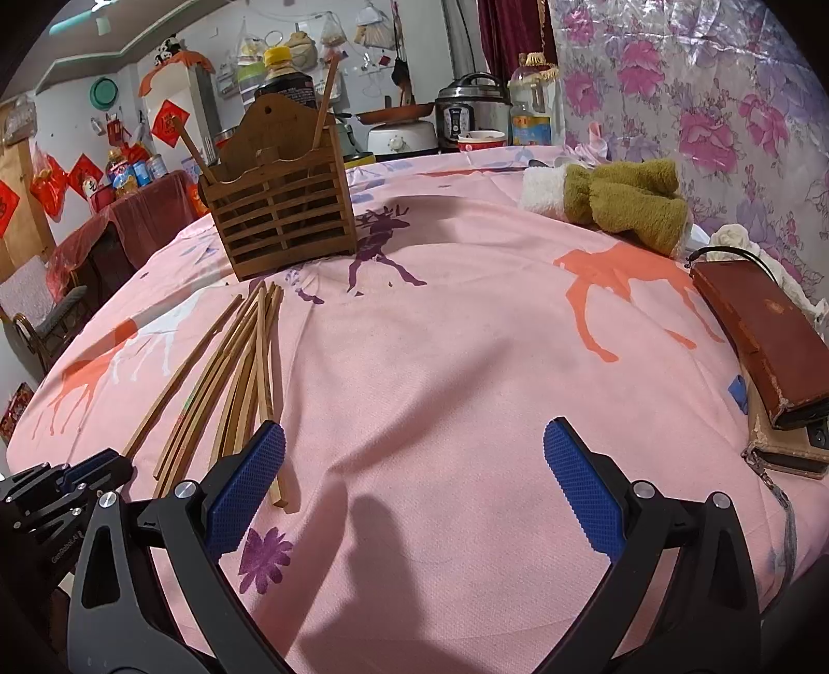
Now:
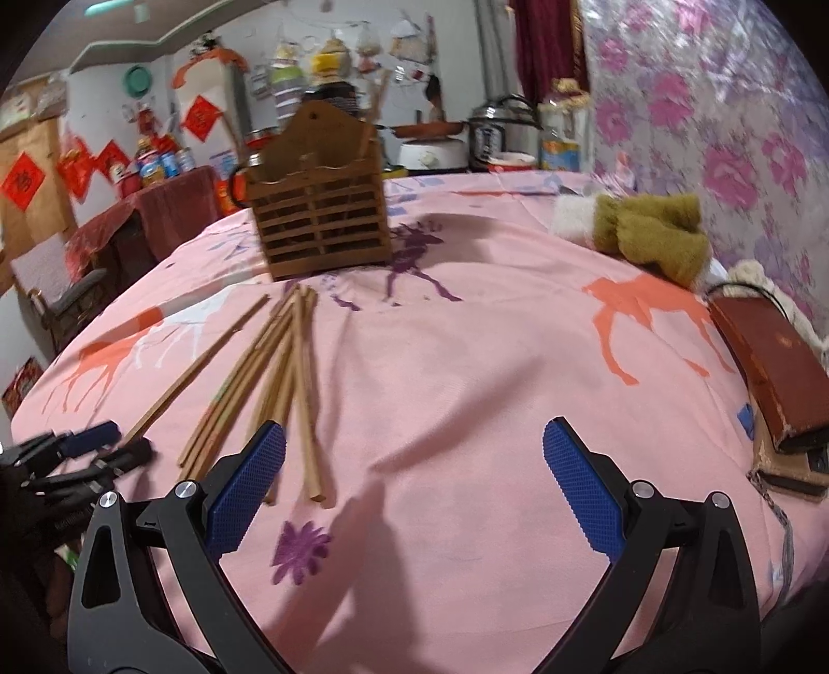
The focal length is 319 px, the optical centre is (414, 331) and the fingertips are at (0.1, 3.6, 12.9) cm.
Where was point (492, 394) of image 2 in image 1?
[457, 383]
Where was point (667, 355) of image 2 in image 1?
[648, 328]
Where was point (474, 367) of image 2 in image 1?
[438, 355]
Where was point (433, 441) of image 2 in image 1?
[394, 437]
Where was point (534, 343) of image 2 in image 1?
[503, 324]
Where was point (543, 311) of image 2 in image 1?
[512, 289]
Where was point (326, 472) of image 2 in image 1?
[289, 476]
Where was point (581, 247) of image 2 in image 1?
[552, 219]
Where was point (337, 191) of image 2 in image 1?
[294, 183]
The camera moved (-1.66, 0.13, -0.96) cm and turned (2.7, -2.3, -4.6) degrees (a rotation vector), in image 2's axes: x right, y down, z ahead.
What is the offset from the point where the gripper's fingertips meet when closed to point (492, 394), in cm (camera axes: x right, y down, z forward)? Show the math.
Match in image 1: (457, 383)
Lens distortion: too large to triangulate
Depth by eye ~ 17.1 cm
Right of the camera ~ 4.3 cm
Down from the camera ~ 3.5 cm
Offset = (right, down, depth) - fingertips = (4.3, 3.5, 17.1) - (0.1, 3.6, 12.9) = (4.2, -0.1, 4.2) cm
Between the fingers? no
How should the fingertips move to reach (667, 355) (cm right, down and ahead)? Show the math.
Match in image 1: (648, 328)
Lens distortion: too large to triangulate
Depth by eye ~ 16.7 cm
Right of the camera ~ 17.3 cm
Down from the camera ~ 1.6 cm
Offset = (right, down, depth) - fingertips = (17.3, 1.6, 16.7) - (0.1, 3.6, 12.9) = (17.2, -2.0, 3.8) cm
Between the fingers? no
